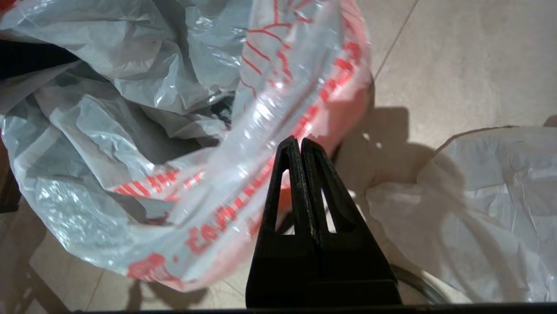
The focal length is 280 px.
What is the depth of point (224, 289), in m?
0.50
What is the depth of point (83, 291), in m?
0.59
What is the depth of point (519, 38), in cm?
36.2
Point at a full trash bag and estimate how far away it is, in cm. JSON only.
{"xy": [487, 196], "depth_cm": 28.3}
